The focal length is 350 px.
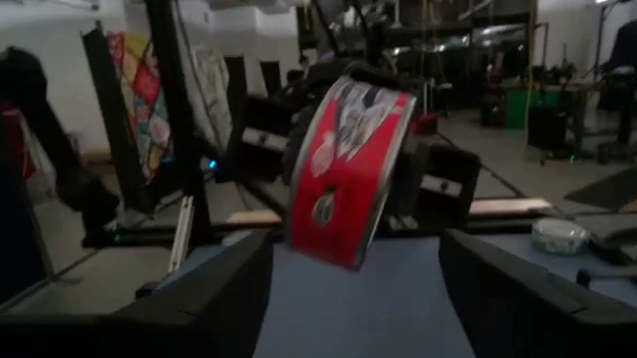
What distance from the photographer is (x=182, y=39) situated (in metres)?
0.681

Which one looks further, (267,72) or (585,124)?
(267,72)

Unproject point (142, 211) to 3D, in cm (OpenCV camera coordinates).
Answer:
(-169.8, 31.9, 343.9)

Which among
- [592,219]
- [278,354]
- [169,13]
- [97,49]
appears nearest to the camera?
[278,354]

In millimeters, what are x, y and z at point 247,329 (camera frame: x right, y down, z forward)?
(-17, 35, 83)

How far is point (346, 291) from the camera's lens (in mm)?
526

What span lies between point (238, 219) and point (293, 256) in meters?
0.222

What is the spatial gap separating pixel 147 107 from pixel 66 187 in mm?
3097

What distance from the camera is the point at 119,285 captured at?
223.6cm

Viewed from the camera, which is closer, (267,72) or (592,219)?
(592,219)

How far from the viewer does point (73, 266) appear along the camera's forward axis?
2546 mm

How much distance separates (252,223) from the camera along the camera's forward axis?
788 millimetres

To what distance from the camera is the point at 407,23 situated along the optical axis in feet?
16.945

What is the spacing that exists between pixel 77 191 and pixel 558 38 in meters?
5.675

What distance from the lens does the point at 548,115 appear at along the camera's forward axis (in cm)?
419.3

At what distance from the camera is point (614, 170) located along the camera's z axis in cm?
332.3

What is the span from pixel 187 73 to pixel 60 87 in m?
4.570

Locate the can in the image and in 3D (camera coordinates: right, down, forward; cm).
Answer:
(346, 171), at (1.0, -0.2, 12.0)
